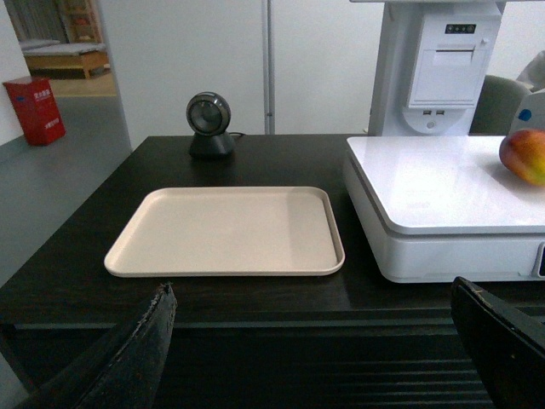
Prompt: Forward distance along the gripper's pointing direction, fingertips to the mango (cm)? Return JSON.
Response: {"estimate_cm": 32.2}

Prompt: Lateral offset direction of the beige tray relative to the TCP: left or right? Return JSON.
Response: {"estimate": "left"}

Prompt: distance left right from fingers to the mango (cm)? Return JSON. Positive means right.
Response: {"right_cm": 29.2}

